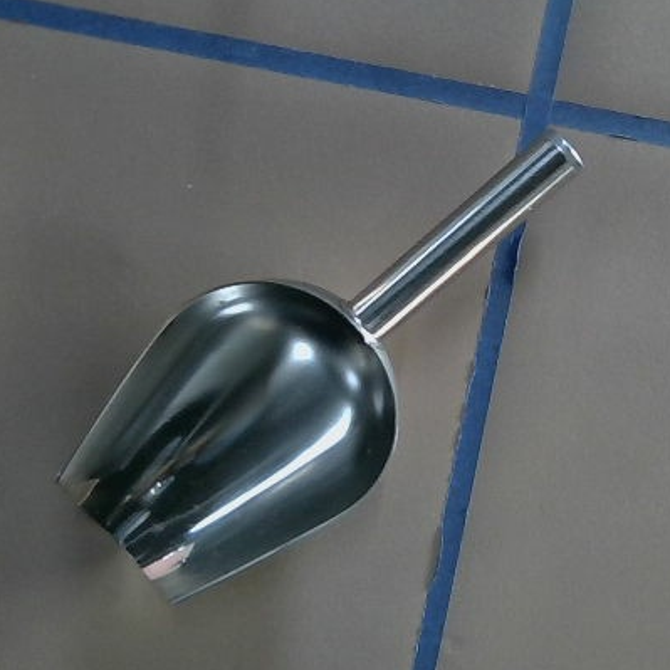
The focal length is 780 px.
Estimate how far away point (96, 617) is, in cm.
33.7
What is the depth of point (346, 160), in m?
0.318
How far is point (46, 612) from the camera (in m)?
0.336
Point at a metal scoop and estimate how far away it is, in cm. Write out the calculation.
Pixel: (252, 434)
Edges: (123, 548), (551, 131)
Apparent size = √((551 - 123)² + (548 - 131)²) = 598 px
True size ≈ 23.7 cm
Depth = focal length · true size / apparent size = 780 · 23.7 / 598 = 30.9 cm
